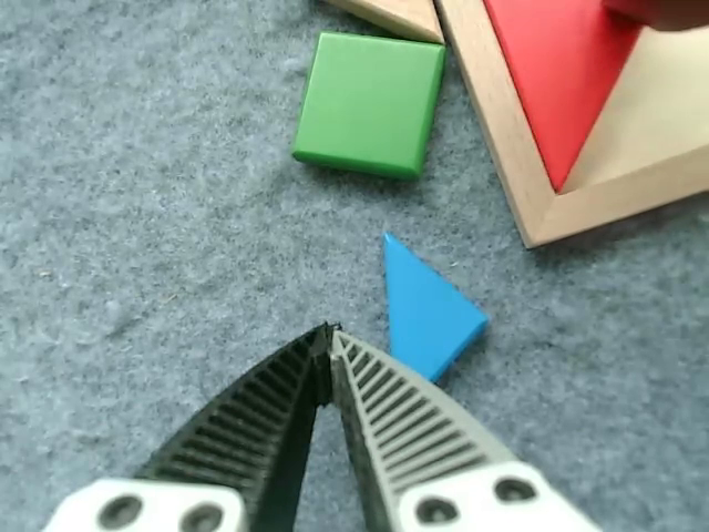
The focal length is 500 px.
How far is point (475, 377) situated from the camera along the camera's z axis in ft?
0.433

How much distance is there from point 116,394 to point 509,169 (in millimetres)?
127

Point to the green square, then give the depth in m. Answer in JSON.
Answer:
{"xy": [371, 103], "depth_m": 0.132}

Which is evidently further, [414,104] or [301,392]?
[414,104]

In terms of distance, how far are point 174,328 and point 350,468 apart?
0.064 metres

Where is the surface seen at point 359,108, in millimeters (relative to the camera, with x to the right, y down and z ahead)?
(2, -42, 133)

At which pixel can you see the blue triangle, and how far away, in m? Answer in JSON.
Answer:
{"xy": [428, 309], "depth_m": 0.126}

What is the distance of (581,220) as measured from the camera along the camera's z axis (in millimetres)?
122

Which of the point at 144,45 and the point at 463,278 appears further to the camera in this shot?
the point at 144,45

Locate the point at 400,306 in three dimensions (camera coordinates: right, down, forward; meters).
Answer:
(0.012, 0.010, 0.127)

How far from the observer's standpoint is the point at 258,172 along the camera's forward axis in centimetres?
14.6

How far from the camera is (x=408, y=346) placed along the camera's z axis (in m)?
0.126

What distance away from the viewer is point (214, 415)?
0.092m

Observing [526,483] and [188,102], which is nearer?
[526,483]

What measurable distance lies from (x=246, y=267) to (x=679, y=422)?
119 millimetres

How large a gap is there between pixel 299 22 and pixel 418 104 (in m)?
0.047

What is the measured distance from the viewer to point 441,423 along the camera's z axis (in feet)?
0.289

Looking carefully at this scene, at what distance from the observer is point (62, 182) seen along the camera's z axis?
0.515 ft

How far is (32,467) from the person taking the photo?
15.1 cm
